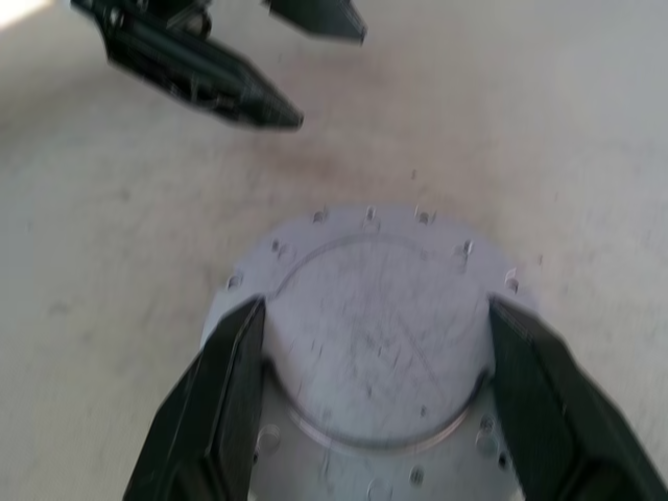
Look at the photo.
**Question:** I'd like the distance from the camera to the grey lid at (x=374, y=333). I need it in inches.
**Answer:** 3.8 inches

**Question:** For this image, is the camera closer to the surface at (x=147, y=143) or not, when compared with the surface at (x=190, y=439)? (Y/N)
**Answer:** N

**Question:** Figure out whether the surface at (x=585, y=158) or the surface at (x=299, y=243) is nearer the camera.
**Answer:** the surface at (x=299, y=243)

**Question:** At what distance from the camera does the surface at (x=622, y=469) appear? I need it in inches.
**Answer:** 2.3 inches

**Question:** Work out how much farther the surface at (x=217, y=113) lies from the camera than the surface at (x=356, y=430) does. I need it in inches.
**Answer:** 2.1 inches

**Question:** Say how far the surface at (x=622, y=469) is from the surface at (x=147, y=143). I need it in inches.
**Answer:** 7.6 inches

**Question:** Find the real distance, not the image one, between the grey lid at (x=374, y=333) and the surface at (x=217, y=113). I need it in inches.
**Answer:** 3.6 inches

